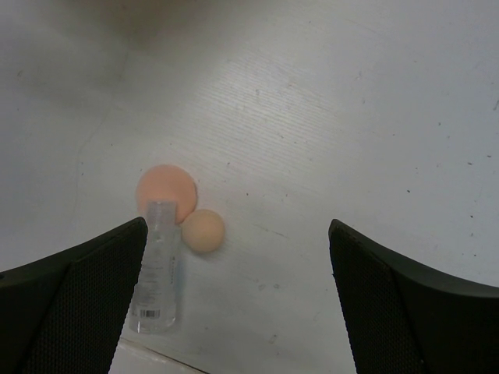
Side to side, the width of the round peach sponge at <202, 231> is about 3.8 cm.
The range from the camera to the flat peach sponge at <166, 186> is 29.2 cm.
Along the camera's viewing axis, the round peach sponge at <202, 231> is 25.8 cm out.
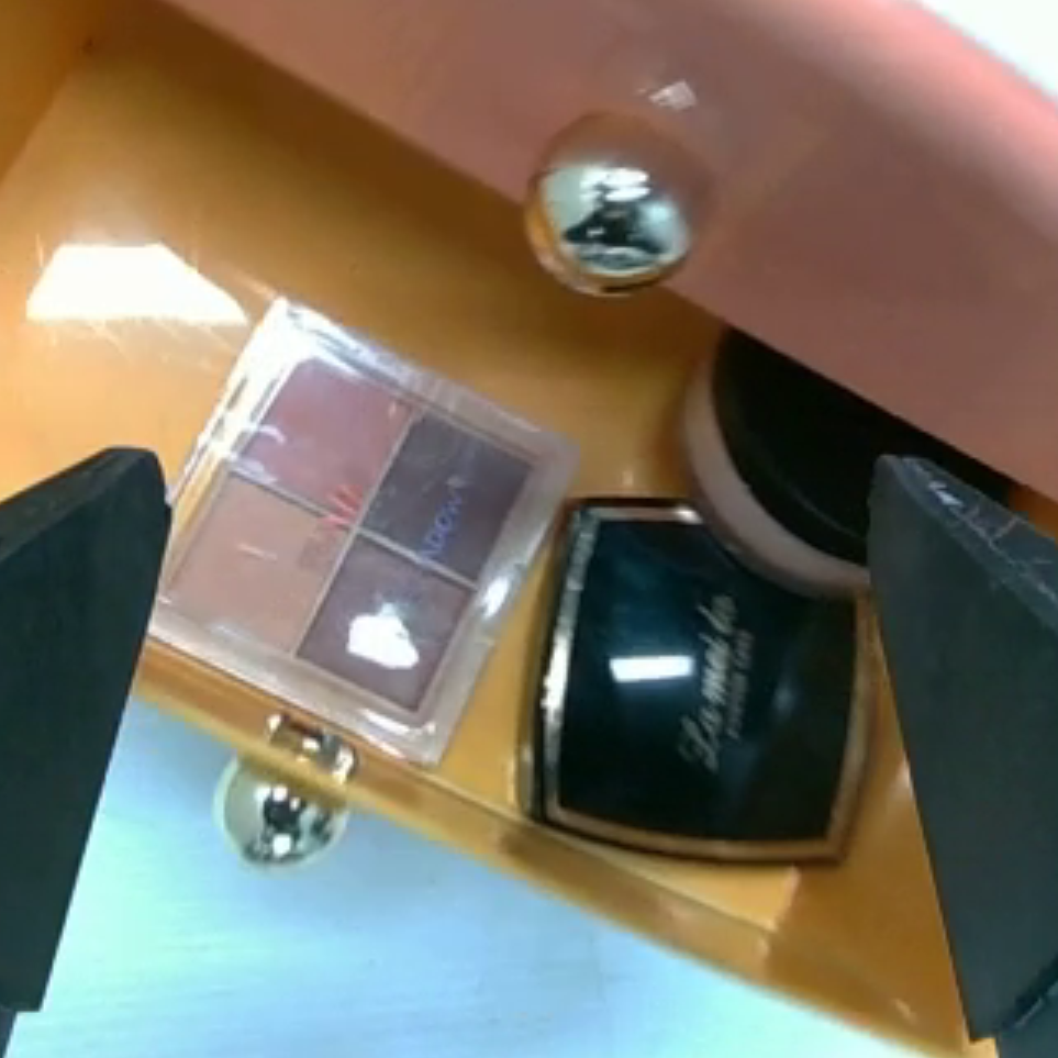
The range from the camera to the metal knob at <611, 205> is 15.7 cm.
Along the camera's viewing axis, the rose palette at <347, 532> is 25.2 cm out.
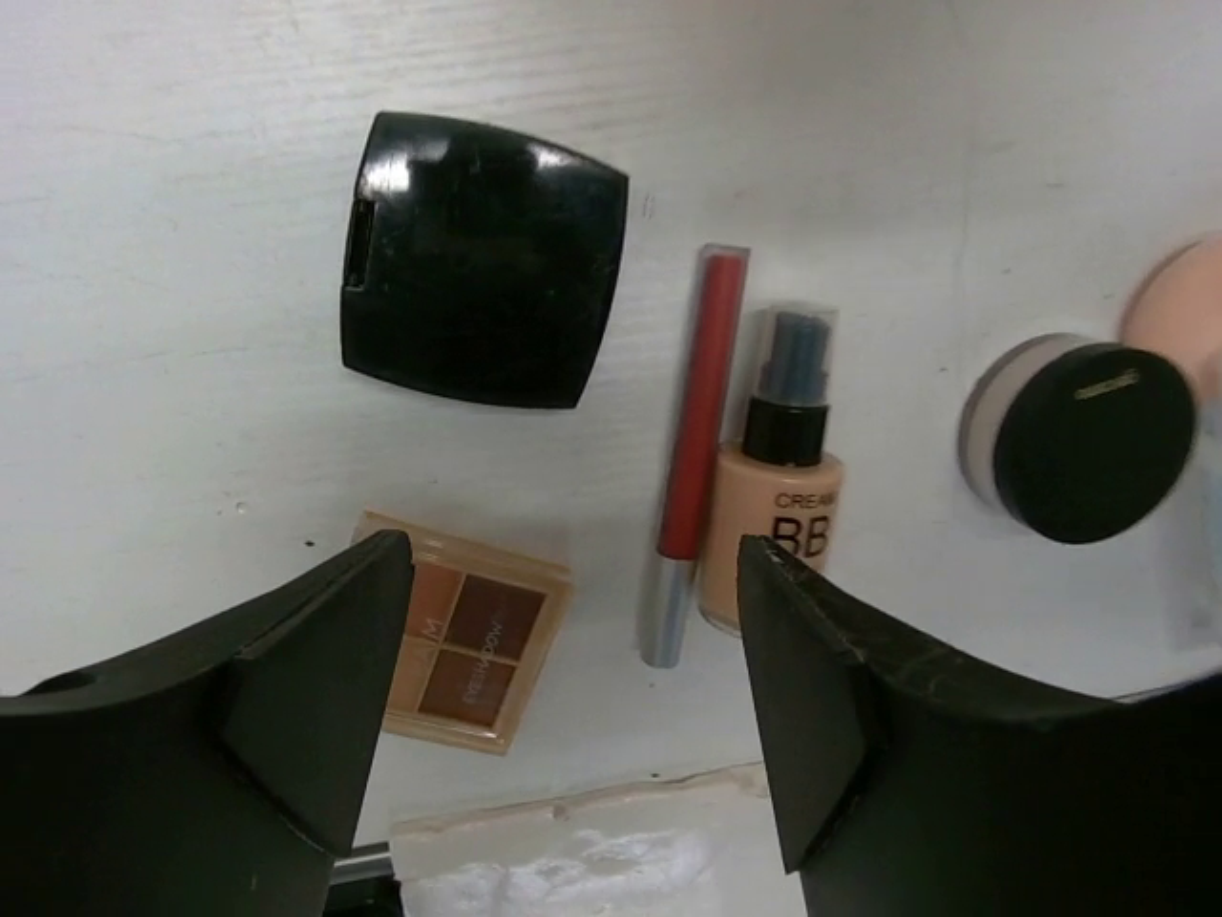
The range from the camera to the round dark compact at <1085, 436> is 22.1 cm.
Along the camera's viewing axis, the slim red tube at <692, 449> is 22.0 cm out.
